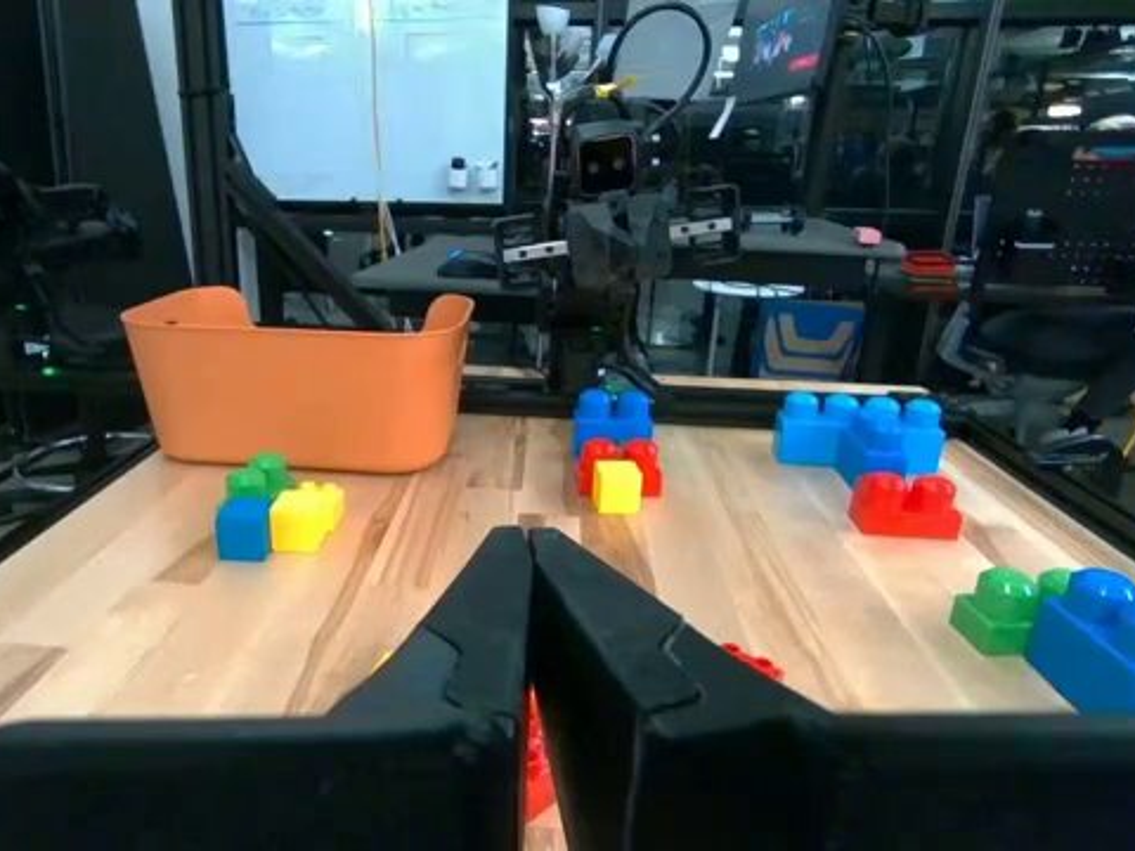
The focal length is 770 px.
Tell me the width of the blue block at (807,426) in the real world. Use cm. Somewhere near 5 cm.
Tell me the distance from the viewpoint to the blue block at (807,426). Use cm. Depth: 65 cm.
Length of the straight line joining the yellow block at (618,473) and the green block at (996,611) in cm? The distance is about 24 cm.
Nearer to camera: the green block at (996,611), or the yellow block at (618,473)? The green block is nearer.
